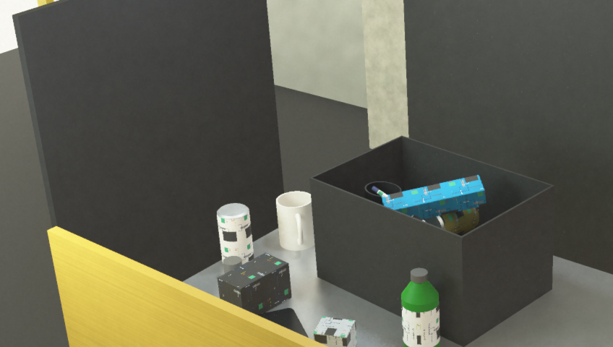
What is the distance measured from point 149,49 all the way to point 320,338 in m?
0.77

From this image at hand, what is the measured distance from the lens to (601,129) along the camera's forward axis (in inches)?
93.52

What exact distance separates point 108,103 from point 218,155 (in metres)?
0.36

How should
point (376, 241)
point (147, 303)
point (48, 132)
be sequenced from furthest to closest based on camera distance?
point (48, 132) > point (376, 241) > point (147, 303)

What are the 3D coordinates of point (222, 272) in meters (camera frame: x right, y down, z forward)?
(-0.172, 0.202, 2.299)

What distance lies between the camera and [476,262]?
1.95 meters

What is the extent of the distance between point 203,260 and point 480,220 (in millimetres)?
722

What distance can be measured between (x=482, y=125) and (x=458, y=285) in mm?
728

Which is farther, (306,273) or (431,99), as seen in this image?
(431,99)

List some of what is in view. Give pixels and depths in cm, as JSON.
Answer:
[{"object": "box", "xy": [256, 284], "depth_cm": 210.7}]

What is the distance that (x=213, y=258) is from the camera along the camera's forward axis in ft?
8.71

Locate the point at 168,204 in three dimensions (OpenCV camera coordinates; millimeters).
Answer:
(-308, 68, 2502)

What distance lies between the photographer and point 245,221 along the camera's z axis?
2269 mm

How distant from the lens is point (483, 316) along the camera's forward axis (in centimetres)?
200.7

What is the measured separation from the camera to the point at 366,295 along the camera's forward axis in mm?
2152

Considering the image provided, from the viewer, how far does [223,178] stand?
2614mm

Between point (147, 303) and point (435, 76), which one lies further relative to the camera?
point (435, 76)

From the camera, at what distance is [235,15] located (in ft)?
8.27
